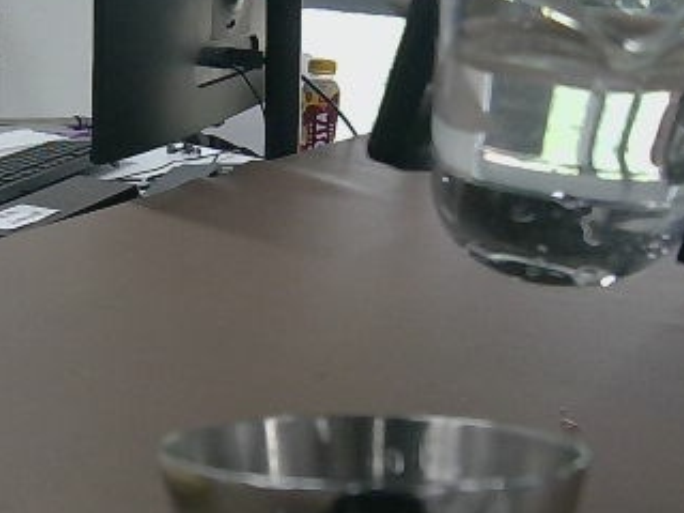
Find the difference in distance from the camera, point 3,37 versus point 110,227. Round it. Don't use digits. One hundred forty-four centimetres
Between point 670,507 and point 3,37, how far is it? Round it. Don't use digits. Two hundred thirteen centimetres
Depth of point 505,30 from the viewer? Round it. Don't use digits. Fourteen centimetres
If I'm looking through this camera, how far away is point 670,507? Round it. Don't use digits. Forty-eight centimetres
Give an estimate of the distance between point 347,340 and point 268,118. Round it. Don't use digits. Fifty-six centimetres
Is point 268,118 more distant from the camera than 200 centimetres? No
Quick one: depth of point 159,407? Round it. Don't use digits. Fifty-four centimetres
What's the range from the camera to point 347,340? Round it. Don't use digits. Sixty-four centimetres
